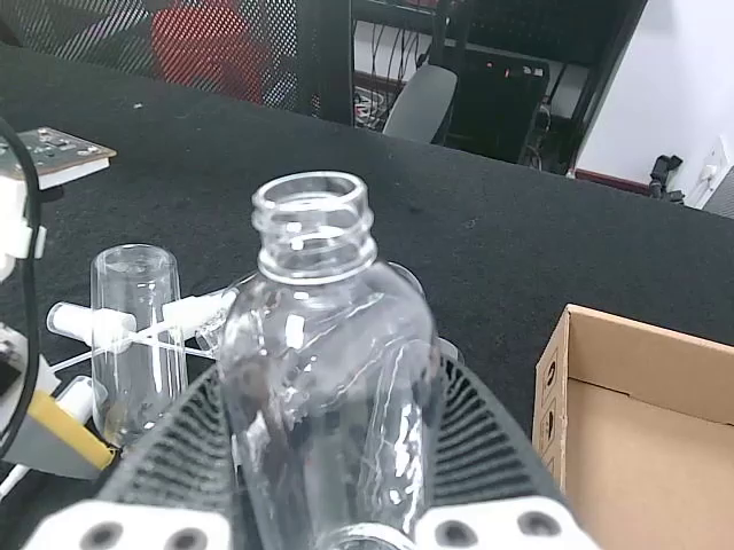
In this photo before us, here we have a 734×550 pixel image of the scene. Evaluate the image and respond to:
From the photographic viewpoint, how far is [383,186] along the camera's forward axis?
16.02 inches

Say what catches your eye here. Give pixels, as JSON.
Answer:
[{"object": "upright bottle", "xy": [322, 332]}]

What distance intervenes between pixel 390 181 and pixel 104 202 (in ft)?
0.703

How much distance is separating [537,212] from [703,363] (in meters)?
0.165

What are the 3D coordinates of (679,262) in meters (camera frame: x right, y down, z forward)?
(0.217, -0.005, 0.355)

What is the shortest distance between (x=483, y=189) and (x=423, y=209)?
5.7cm

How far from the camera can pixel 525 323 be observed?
30.9 centimetres

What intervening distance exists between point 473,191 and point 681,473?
0.760 feet

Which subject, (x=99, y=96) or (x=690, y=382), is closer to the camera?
(x=690, y=382)

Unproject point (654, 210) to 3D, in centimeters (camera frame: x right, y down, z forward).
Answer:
(22.3, -4.6, 39.7)

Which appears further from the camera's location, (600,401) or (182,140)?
(182,140)

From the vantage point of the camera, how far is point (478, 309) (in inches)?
12.41

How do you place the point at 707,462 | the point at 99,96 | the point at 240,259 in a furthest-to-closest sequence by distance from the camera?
the point at 99,96, the point at 240,259, the point at 707,462

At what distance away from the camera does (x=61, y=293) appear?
0.316 meters

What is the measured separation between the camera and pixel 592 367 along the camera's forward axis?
0.903ft

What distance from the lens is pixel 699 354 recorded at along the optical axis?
0.250 metres

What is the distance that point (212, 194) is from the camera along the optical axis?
0.395m

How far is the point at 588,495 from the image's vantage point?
0.791ft
